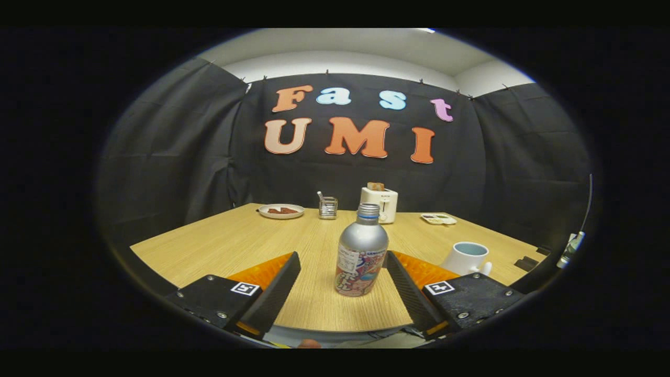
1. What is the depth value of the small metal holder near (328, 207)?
68.0 centimetres.
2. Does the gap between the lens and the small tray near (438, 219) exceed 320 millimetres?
Yes.
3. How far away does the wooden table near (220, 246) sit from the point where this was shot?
32.6 centimetres.
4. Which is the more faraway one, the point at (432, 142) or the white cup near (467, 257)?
The point at (432, 142).
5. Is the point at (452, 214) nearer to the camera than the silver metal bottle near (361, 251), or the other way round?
The silver metal bottle near (361, 251).
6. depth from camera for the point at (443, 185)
87.4 centimetres.
